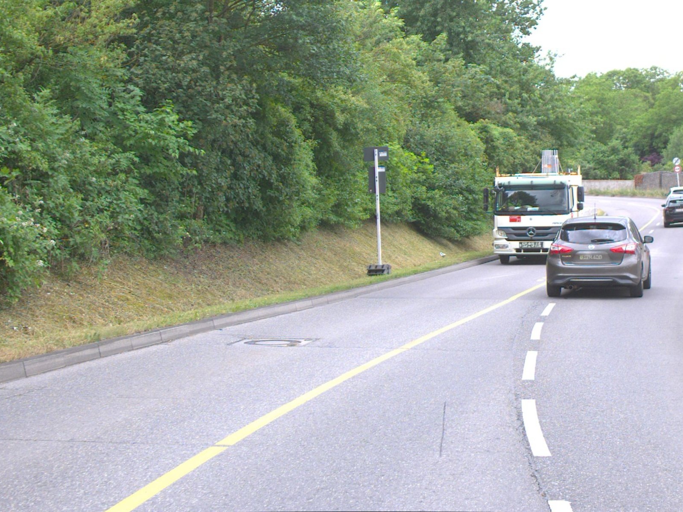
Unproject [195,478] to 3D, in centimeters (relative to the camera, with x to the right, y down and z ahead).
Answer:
(-87, 130, 867)

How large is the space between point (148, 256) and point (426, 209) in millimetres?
23130

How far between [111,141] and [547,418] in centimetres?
1402

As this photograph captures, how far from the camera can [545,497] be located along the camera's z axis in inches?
324

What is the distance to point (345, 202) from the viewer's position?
38.1m

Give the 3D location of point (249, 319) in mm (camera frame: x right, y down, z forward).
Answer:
(-1316, 900, 20938)

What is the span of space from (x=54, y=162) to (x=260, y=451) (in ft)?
38.9

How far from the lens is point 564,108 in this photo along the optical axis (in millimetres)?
60154

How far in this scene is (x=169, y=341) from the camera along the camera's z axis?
58.5 ft

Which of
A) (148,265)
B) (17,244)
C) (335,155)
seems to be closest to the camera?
(17,244)

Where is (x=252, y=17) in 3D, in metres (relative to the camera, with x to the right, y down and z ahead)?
(-1.64, -4.35, 26.87)

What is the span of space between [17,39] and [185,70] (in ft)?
17.3

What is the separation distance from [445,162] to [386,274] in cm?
1464

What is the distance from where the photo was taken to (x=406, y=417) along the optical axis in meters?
11.4

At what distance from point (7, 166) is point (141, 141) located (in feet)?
14.7

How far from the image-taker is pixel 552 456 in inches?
382

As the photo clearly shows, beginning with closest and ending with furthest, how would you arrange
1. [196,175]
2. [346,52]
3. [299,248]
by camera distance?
[196,175]
[346,52]
[299,248]

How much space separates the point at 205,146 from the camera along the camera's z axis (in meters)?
24.6

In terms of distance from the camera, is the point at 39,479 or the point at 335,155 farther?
the point at 335,155

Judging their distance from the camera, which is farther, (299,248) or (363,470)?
(299,248)

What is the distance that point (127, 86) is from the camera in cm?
2372

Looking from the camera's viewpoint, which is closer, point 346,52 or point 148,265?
point 148,265

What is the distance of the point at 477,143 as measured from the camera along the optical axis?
4973 cm
